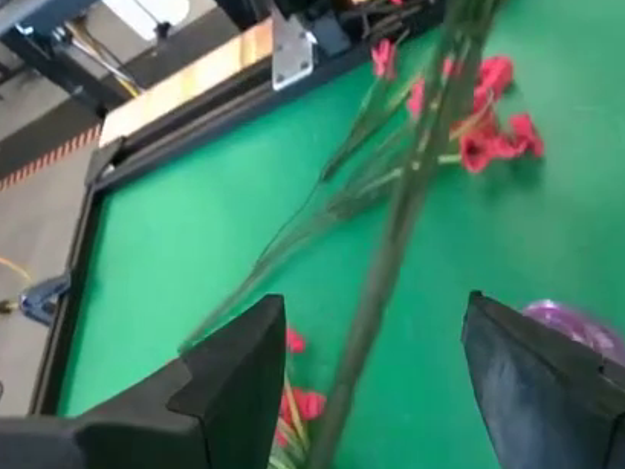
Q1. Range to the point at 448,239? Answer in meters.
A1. 0.352 meters.

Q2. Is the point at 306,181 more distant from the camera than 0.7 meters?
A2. No.

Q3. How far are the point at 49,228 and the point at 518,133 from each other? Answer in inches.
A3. 103.6 inches.

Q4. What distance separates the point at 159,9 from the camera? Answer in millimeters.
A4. 2908 millimeters.

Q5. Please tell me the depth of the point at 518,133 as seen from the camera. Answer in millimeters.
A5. 341 millimeters.

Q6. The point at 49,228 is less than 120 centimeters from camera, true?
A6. No.

